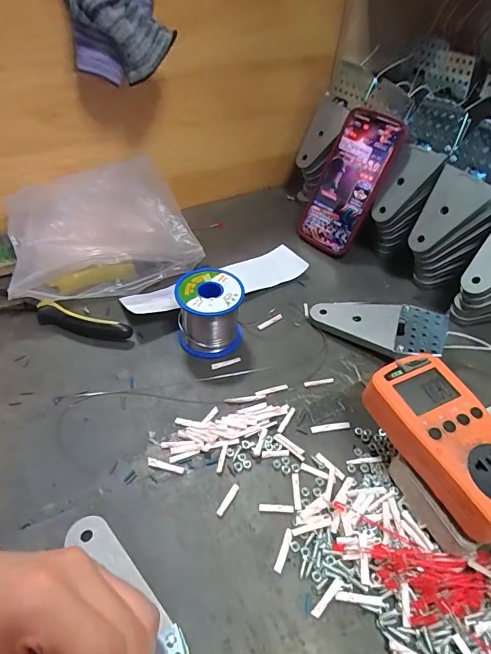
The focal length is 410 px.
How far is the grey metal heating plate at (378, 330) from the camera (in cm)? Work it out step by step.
Opposite edges: (310, 321), (448, 326)
Actual size across the line of sight: about 14.6 cm
Size in the image = sqrt((448 - 310)^2 + (326 - 321)^2) = 138 px
Depth = focal length * actual size / size in the image = 410 * 14.6 / 138 = 43.4 cm
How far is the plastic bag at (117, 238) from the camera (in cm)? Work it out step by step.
Opposite edges: (7, 294), (199, 241)
Actual size across the line of sight: about 23.1 cm
Size in the image = sqrt((199 - 7)^2 + (294 - 241)^2) = 199 px
Depth = focal length * actual size / size in the image = 410 * 23.1 / 199 = 47.6 cm
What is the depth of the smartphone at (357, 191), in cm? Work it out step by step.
Opposite edges: (383, 113), (316, 249)
Actual size across the line of sight: about 19.2 cm
Size in the image = sqrt((383 - 316)^2 + (249 - 113)^2) = 152 px
Depth = focal length * actual size / size in the image = 410 * 19.2 / 152 = 51.8 cm
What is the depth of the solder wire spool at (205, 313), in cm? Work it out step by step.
Opposite edges: (209, 268), (209, 358)
Actual size across the line of sight: about 9.2 cm
Size in the image = 358 - 268 = 90 px
Depth = focal length * actual size / size in the image = 410 * 9.2 / 90 = 41.9 cm
